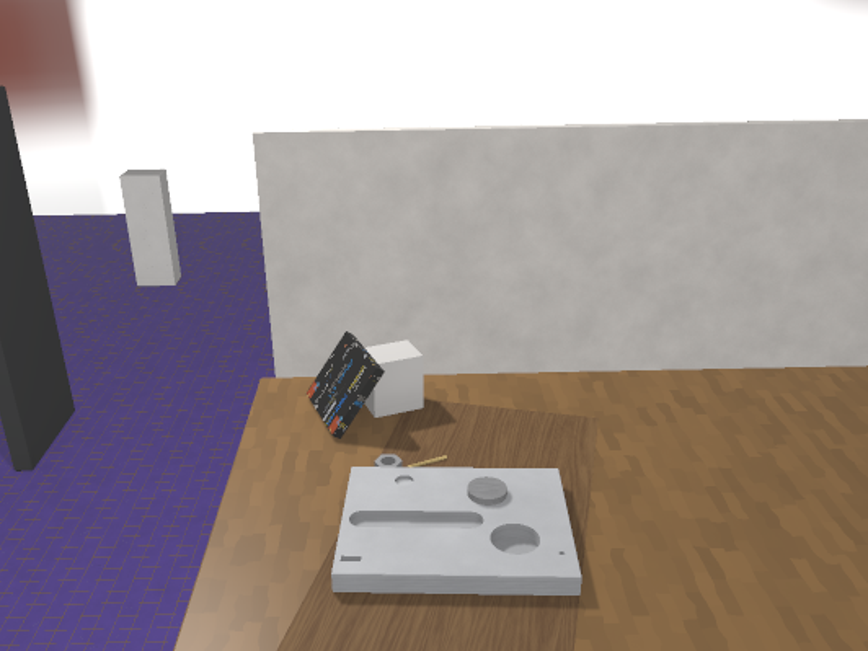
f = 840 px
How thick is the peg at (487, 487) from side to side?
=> About 3.8 centimetres
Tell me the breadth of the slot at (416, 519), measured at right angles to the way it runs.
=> About 2.6 centimetres
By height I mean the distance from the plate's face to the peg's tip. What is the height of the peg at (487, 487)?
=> About 0.7 centimetres
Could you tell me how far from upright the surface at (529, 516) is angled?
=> About 89°
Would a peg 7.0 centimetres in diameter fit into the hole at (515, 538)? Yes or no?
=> No
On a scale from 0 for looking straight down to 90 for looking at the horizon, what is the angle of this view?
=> About 67°
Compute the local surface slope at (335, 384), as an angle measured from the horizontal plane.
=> About 53°
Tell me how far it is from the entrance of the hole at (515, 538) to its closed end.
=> About 1.5 centimetres
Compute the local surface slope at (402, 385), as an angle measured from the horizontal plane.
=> About 90°
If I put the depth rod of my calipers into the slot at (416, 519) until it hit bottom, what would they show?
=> About 0.9 centimetres
